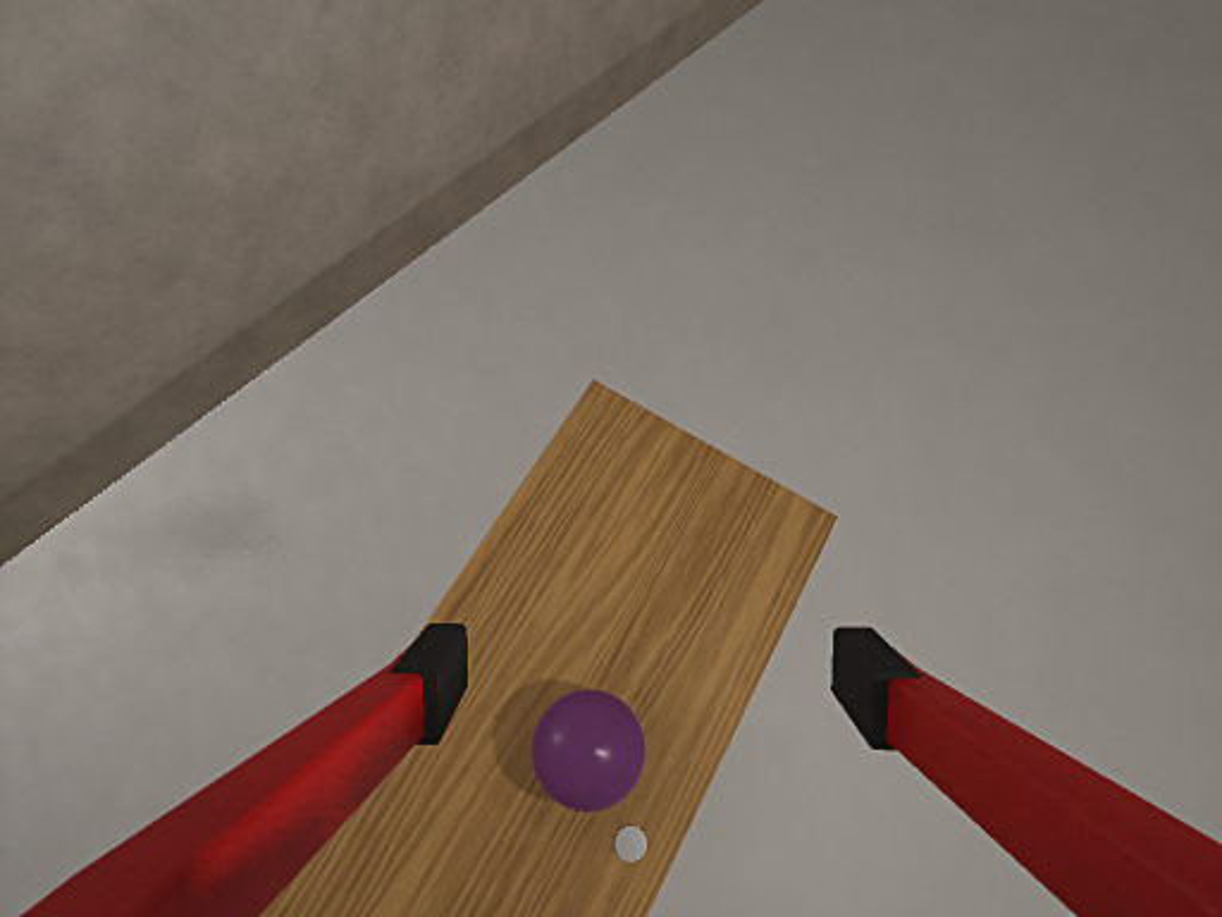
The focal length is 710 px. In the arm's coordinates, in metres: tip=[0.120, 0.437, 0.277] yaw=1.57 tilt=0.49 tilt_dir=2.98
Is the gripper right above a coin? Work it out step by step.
Coin: pixel (631, 844)
Spot straight below the gripper: (590, 706)
Offset right in the image ~ 0.029 m
Offset up in the image ~ -0.076 m
Image right, in the arm's axes = (cos(yaw), sin(yaw)) = (cos(1.57), sin(1.57)) = (0.001, 1.000)
Image up, in the arm's axes = (-sin(yaw), cos(yaw)) = (-1.000, 0.001)
Move = offset right * image right + offset up * image up = 0.029 * (0.001, 1.000) + (-0.076) * (-1.000, 0.001) = (0.076, 0.029) m
Target = tip + move = (0.120, 0.437) + (0.076, 0.029) = (0.196, 0.466) m
Distance to move = sqrt(0.076**2 + 0.029**2) = 0.081 m
Lined up (within 0.02 m)? 0.081 >= 0.02, so no
